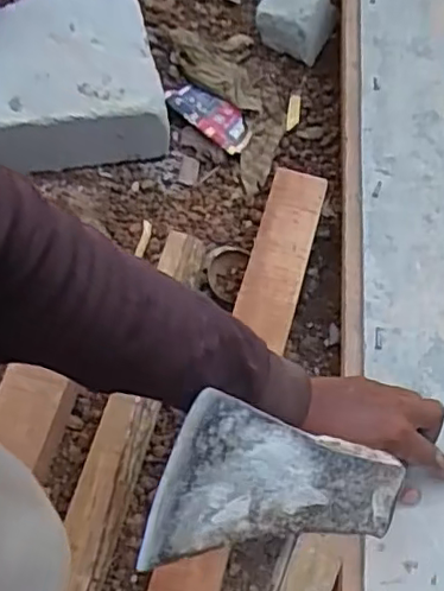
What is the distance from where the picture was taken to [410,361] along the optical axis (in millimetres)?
613

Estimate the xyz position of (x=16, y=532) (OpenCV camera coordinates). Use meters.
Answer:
(-0.065, 0.076, 0.223)

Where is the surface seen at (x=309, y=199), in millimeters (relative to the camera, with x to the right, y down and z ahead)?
(95, -101, 761)

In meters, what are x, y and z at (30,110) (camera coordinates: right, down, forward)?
(-0.199, -0.191, 0.809)

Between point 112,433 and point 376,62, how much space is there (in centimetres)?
51.5

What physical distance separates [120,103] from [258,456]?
663mm

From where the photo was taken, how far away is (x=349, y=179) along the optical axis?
0.743 m

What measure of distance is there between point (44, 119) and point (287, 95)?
308 millimetres

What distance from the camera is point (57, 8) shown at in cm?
91.1

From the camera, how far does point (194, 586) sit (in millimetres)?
560

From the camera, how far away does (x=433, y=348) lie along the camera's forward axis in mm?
617

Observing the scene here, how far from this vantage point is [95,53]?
2.868 ft

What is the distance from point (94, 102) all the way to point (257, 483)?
2.197 feet

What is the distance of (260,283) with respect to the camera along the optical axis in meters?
0.702

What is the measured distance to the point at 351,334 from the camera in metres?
0.645

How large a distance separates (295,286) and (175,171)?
25.3cm

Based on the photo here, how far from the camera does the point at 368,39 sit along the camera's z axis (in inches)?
33.49

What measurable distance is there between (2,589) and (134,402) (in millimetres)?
416
